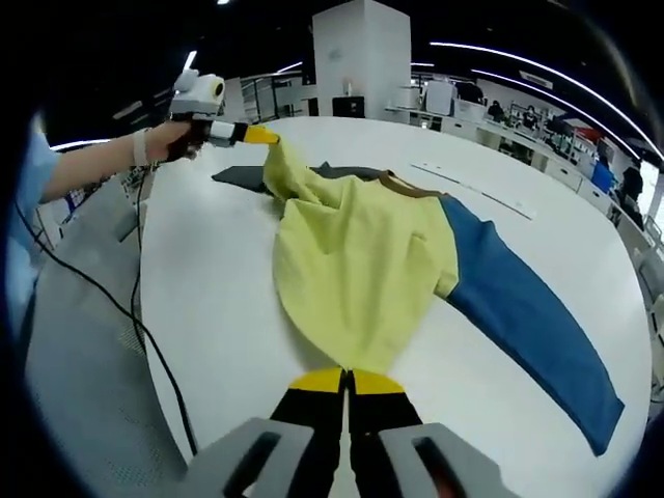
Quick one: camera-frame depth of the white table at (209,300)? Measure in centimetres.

19.6 cm

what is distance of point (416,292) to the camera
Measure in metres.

0.173 m

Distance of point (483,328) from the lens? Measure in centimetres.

16.1 cm

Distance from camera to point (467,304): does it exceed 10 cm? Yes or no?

yes

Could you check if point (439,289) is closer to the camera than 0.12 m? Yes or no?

no

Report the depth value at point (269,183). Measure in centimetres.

29.1 cm

